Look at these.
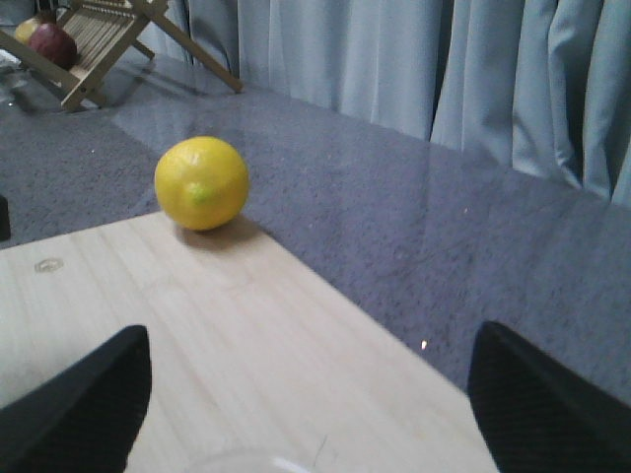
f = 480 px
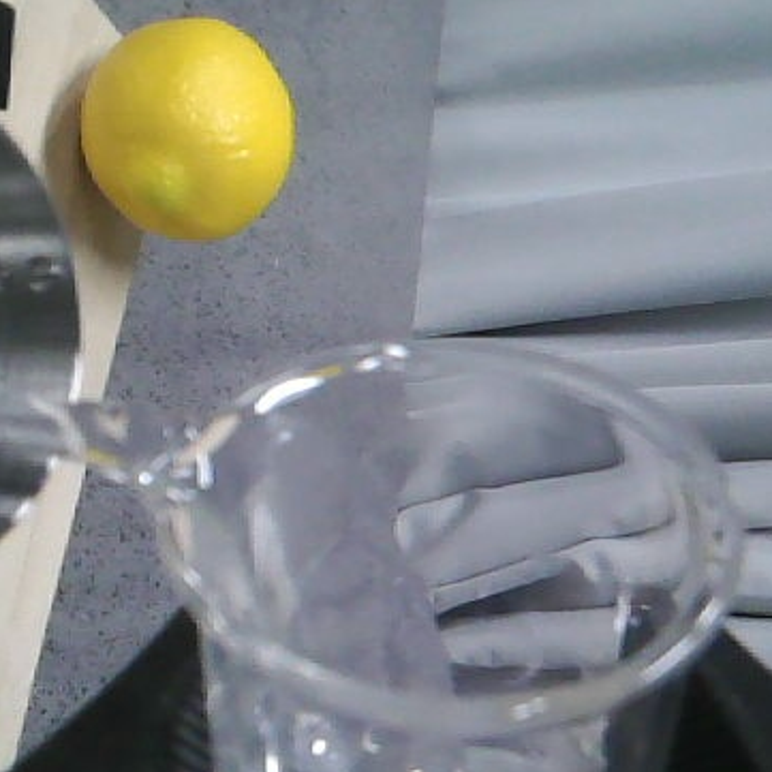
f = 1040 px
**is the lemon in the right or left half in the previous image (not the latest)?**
left

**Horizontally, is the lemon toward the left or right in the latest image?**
left

